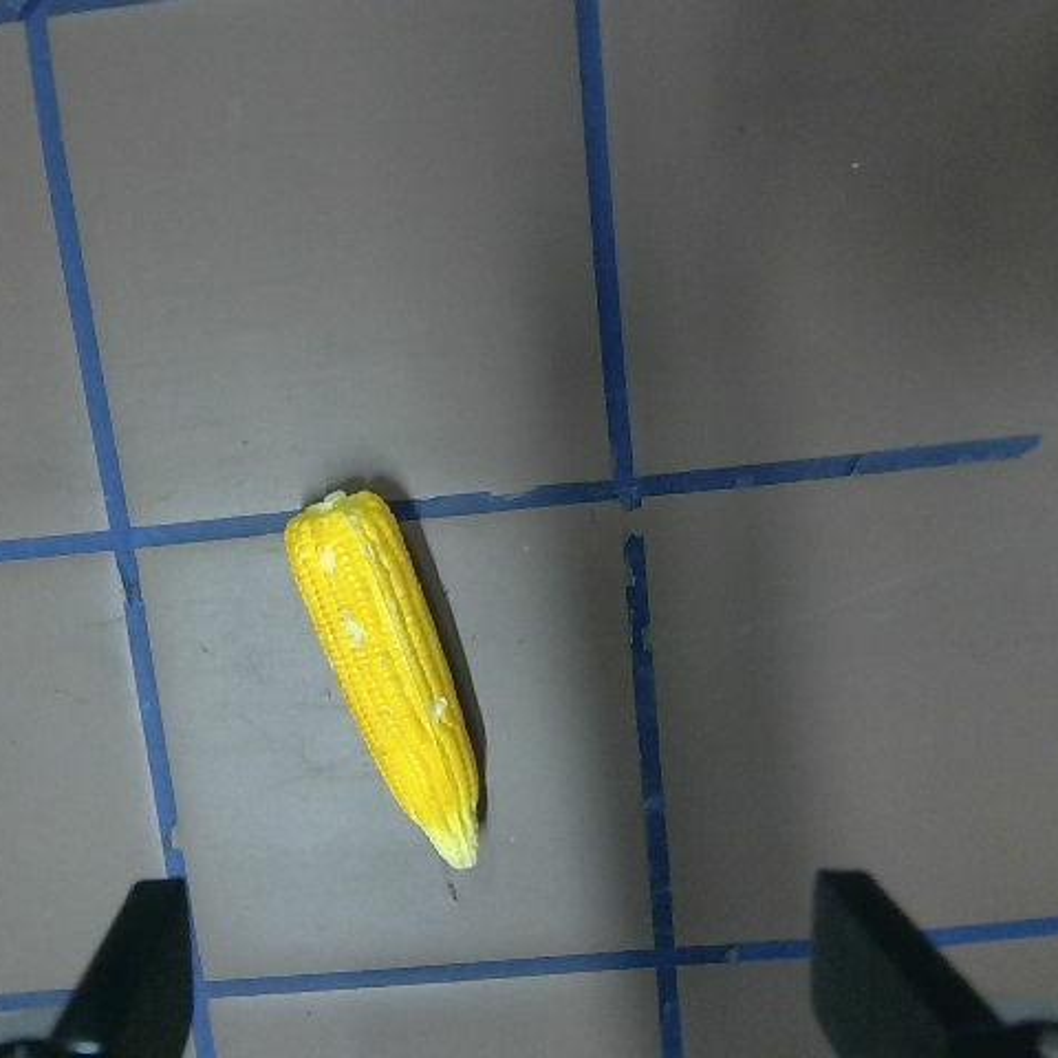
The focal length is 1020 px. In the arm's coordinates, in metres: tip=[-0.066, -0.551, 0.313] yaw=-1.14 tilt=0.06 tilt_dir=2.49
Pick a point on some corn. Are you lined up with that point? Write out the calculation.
Corn: at (351, 563)
Spot straight below the gripper: (479, 562)
Error right in the image: about -0.054 m
Error up in the image: about 0.008 m
Image right, in the arm's axes = (cos(yaw), sin(yaw)) = (cos(-1.14), sin(-1.14)) = (0.418, -0.909)
Image up, in the arm's axes = (-sin(yaw), cos(yaw)) = (0.909, 0.418)
Move = error right * image right + error up * image up = -0.054 * (0.418, -0.909) + 0.008 * (0.909, 0.418) = (-0.015, 0.052) m
New position = tip + move = (-0.066, -0.551) + (-0.015, 0.052) = (-0.081, -0.499) m
Distance to move = sqrt((-0.015)^2 + 0.052^2) = 0.054 m
Lined up (within 0.02 m)? 0.054 >= 0.02, so no
